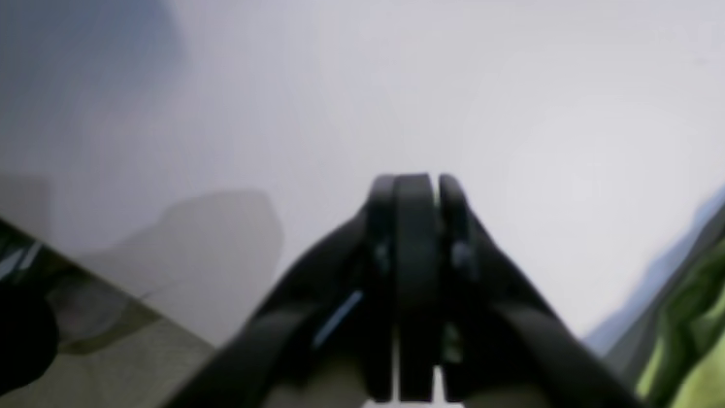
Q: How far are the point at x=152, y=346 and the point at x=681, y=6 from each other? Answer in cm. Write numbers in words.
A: ninety-eight centimetres
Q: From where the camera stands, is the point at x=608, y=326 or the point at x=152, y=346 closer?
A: the point at x=608, y=326
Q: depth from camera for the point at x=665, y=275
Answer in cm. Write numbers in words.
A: twenty centimetres
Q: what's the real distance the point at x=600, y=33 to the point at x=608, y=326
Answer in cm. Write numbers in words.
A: eleven centimetres
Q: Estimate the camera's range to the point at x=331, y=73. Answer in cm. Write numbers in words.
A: nineteen centimetres
